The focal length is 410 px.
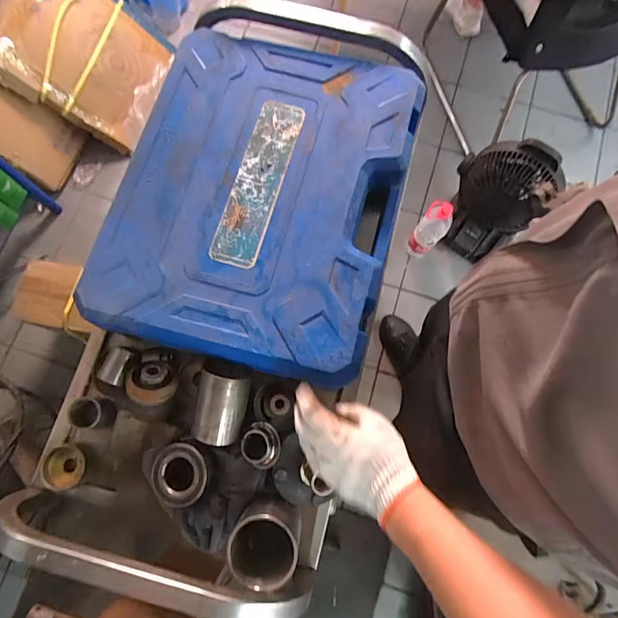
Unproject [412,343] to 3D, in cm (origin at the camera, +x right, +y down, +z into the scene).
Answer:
(32.5, 10.8, 127.4)

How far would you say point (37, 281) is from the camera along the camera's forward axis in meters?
1.184

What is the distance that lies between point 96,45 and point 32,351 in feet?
3.998

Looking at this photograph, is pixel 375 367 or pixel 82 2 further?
pixel 82 2

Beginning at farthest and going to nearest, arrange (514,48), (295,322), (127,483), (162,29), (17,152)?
(162,29)
(17,152)
(514,48)
(127,483)
(295,322)

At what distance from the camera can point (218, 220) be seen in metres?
0.590

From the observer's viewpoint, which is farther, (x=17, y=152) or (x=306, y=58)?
(x=17, y=152)

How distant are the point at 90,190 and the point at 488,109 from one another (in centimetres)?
166.9

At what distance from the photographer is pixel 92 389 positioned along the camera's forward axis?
66.3cm

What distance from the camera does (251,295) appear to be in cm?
55.5

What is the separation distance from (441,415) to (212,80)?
628 millimetres

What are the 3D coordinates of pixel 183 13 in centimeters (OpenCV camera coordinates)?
(-63.2, -148.7, 204.8)

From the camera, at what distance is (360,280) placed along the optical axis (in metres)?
0.558

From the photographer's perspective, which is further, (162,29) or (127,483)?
(162,29)

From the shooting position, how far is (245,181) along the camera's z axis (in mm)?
606

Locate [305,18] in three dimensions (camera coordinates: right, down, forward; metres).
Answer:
(-0.005, -0.477, 0.669)

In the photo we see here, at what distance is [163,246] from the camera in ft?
1.908

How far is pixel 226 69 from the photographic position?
2.211ft

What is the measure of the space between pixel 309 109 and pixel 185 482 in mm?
586

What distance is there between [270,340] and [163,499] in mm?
267

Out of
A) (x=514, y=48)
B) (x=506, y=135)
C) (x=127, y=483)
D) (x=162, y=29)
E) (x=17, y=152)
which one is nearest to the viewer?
(x=127, y=483)

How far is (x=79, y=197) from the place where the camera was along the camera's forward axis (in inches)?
65.69

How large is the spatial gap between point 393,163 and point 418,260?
894 millimetres
